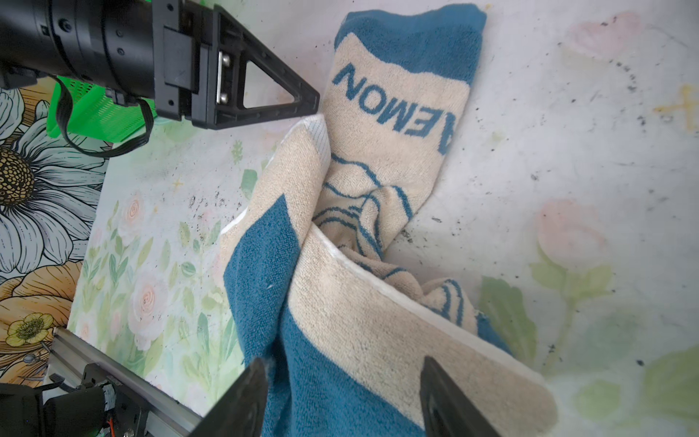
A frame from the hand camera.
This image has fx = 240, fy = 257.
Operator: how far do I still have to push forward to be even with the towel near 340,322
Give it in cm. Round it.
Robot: 4
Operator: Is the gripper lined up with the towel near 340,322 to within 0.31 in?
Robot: nope
